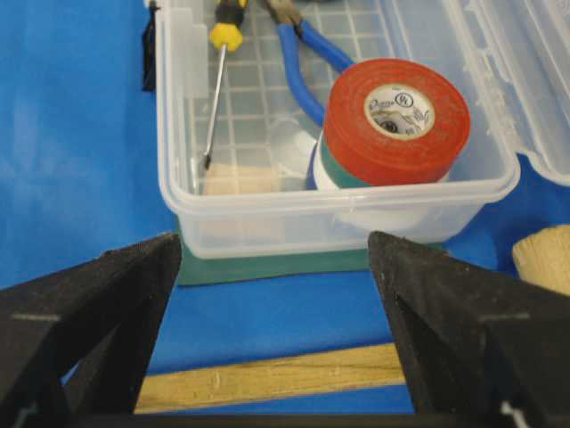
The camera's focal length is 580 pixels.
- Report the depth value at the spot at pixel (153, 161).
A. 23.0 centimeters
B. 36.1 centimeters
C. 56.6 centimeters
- B
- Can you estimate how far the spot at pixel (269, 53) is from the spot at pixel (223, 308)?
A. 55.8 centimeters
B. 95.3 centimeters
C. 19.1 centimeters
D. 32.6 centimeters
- C
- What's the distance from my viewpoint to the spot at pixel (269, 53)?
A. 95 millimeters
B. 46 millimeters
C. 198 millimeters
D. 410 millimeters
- D
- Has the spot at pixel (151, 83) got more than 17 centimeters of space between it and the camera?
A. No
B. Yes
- B
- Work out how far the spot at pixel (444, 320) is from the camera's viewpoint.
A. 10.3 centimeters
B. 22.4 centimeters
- A
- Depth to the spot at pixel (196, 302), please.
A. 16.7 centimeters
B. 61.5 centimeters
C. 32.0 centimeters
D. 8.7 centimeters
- C
